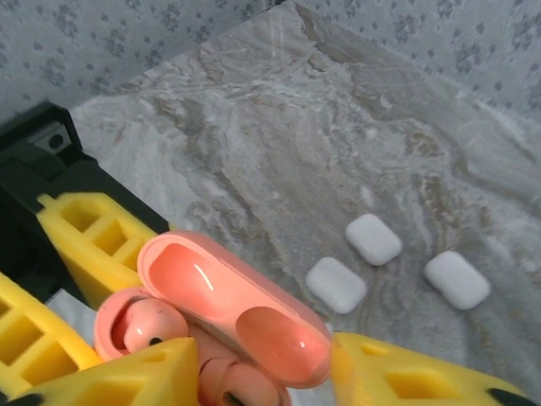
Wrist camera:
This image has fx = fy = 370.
Query: How much distance separates the camera from pixel (392, 49)?
Result: Depth: 64.1 cm.
Query: What's the camera's distance to pixel (43, 88)?
Result: I'd estimate 61.0 cm.
Query: Distance to pixel (440, 59) exceeds distance to pixel (509, 276) by how much?
Result: Approximately 19.8 cm.
Query: Is pixel (425, 271) less than 80 cm out from the lens? Return a boolean.
Result: true
Query: How far back from the lens is pixel (106, 140)?
Result: About 54.8 cm from the camera.
Query: depth from camera for pixel (399, 133)
Result: The depth is 52.4 cm.
Query: Compute the norm of the vector from pixel (392, 49) to pixel (43, 88).
Result: Looks like 59.7 cm.
Query: Measure pixel (399, 133) to pixel (106, 140), straight line.
Result: It's about 42.8 cm.
